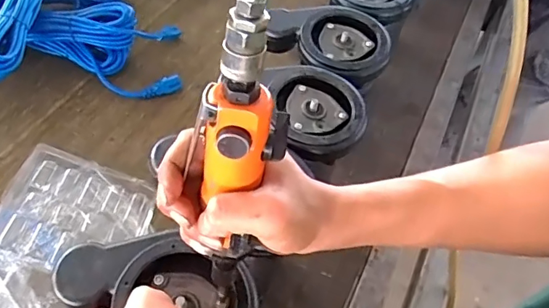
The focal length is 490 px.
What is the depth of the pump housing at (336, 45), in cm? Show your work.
Edge pixels: (269, 11), (389, 58)
Actual span ≈ 16.7 cm
Span in the image = √((389 − 269)² + (58 − 11)²) = 129 px
Distance from the camera = focal length × actual span / span in the image = 490 × 16.7 / 129 = 63.4 cm
